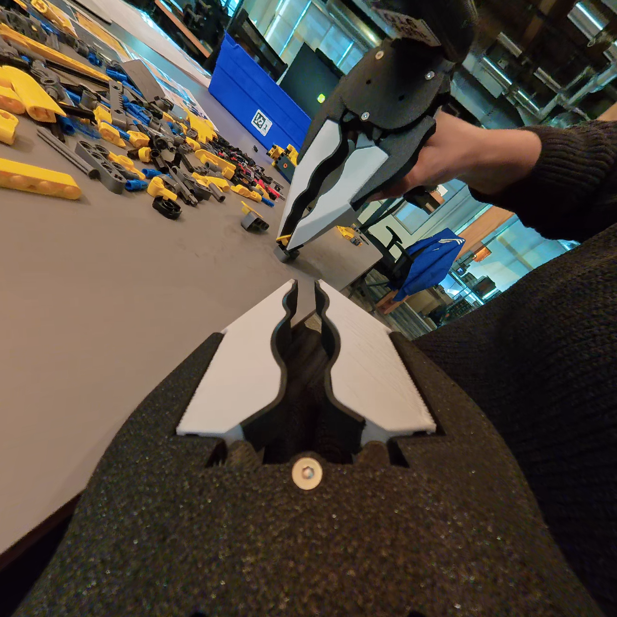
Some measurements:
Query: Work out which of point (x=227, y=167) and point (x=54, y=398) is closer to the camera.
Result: point (x=54, y=398)
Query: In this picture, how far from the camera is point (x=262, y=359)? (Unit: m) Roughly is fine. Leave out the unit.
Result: 0.08
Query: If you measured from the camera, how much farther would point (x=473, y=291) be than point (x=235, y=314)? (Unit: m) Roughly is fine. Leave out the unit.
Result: 4.82
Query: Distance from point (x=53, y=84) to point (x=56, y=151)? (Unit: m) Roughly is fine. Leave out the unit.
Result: 0.05
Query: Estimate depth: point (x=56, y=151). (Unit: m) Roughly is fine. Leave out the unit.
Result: 0.13
